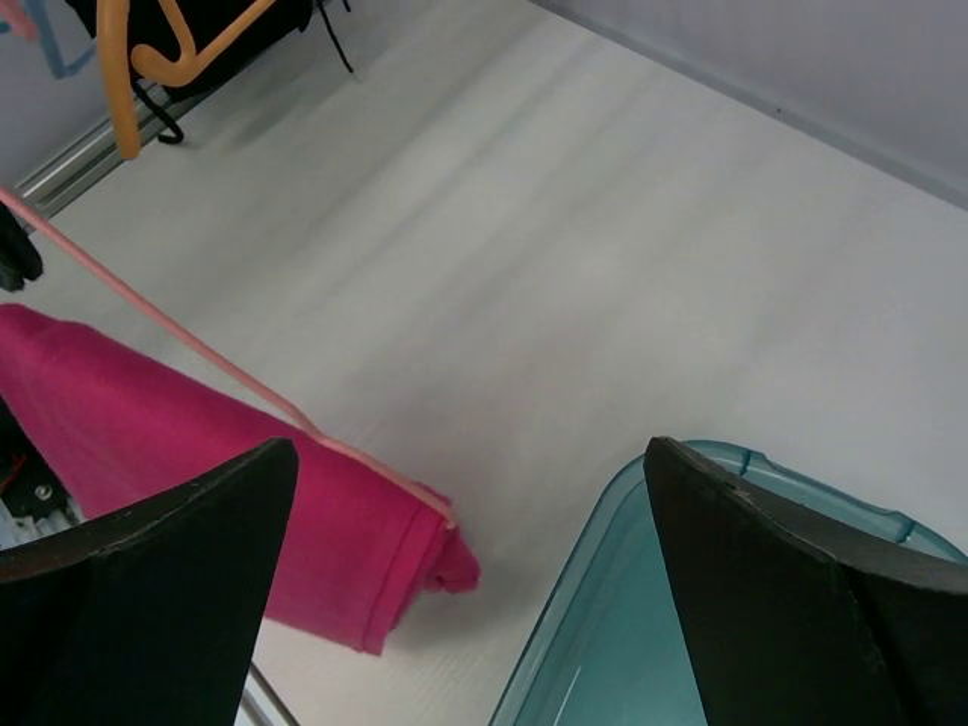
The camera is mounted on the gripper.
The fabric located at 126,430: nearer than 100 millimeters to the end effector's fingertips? No.
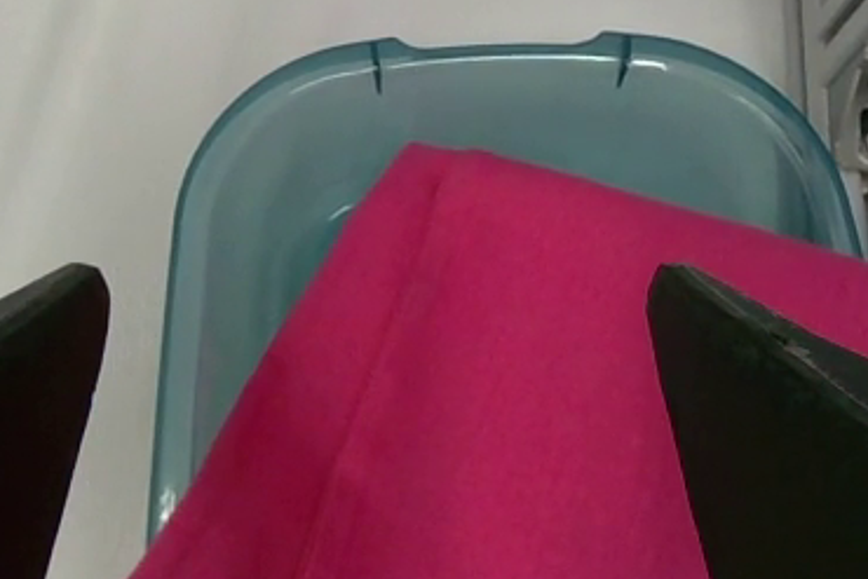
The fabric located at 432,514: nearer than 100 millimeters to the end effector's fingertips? No.
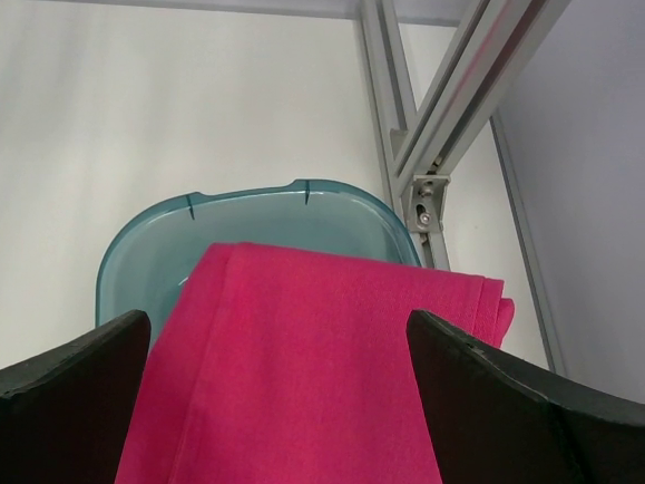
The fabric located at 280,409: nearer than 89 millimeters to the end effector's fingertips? No.
